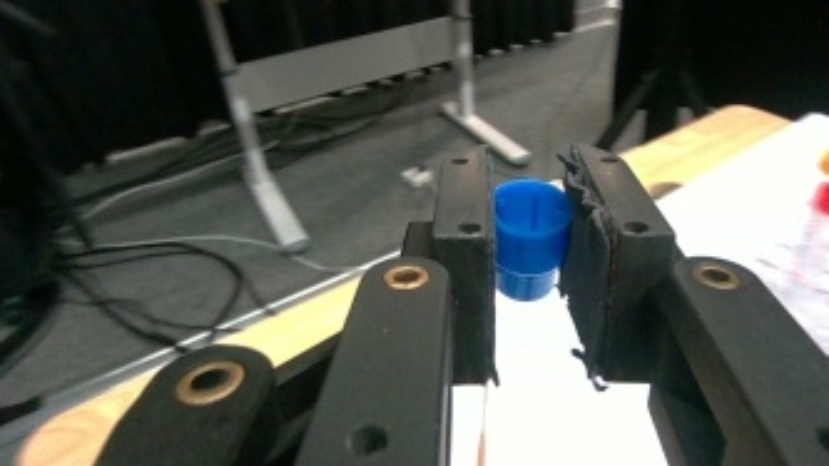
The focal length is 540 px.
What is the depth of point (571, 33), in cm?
279.7
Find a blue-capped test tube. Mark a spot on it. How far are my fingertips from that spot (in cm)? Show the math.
Where the fingertips would meet: at (524, 211), depth ≈ 11.4 cm
Blue-capped test tube: at (531, 237), depth ≈ 9.2 cm
Ahead = object depth − fingertip depth = 9.2 − 11.4 = -2.2 cm
Right of the fingertips ≈ -0.1 cm
Down from the fingertips ≈ 0.3 cm
Straight-line distance = √(ahead² + right² + down²) = √((-2.2)² + (-0.1)² + 0.3²) = 2.2 cm
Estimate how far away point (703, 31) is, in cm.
144.3
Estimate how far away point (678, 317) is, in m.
0.066
